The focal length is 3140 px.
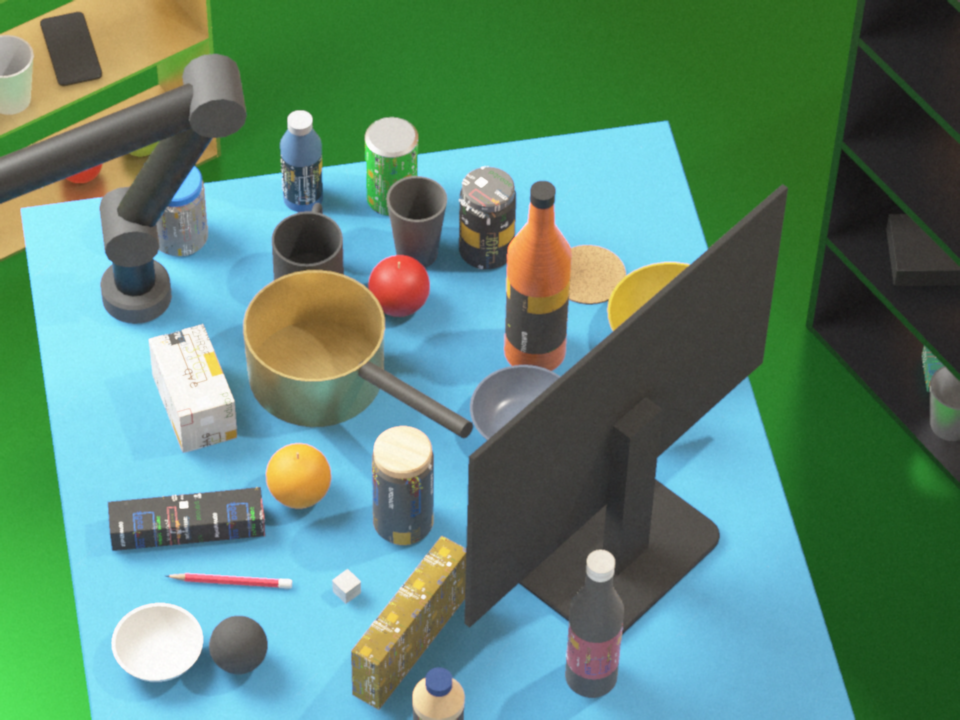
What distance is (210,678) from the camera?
356.5cm

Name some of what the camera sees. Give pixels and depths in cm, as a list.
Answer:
- ball (238, 644): 352.0 cm
- block (346, 586): 361.7 cm

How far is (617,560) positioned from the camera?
362.5cm

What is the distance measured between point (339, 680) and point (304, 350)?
0.476 metres

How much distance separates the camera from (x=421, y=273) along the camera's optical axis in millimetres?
3857

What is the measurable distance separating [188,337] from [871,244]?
134.7 centimetres

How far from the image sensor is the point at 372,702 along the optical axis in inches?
139.28

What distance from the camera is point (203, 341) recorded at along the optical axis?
3770mm

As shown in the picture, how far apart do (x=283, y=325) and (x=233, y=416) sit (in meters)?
0.179

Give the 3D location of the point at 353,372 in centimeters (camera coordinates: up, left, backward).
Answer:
(-1.5, 15.0, -372.1)

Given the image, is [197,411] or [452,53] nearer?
[197,411]

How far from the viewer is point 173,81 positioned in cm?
513.5

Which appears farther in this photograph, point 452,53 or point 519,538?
point 452,53

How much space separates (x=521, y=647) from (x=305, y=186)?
70.7cm

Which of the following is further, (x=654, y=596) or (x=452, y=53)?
(x=452, y=53)

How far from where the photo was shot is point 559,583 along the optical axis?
11.944 ft

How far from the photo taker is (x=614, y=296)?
151.96 inches

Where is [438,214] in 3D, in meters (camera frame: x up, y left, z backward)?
(0.179, 0.051, -3.858)
